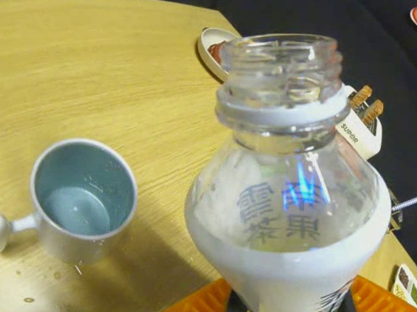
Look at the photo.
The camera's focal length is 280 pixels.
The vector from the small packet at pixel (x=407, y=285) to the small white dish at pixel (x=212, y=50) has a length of seventy-two centimetres.
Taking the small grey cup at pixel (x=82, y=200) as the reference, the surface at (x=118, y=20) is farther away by twenty-one centimetres.
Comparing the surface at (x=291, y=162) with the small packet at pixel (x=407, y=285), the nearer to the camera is the surface at (x=291, y=162).
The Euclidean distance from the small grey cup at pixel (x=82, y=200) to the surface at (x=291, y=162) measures twenty-one centimetres.
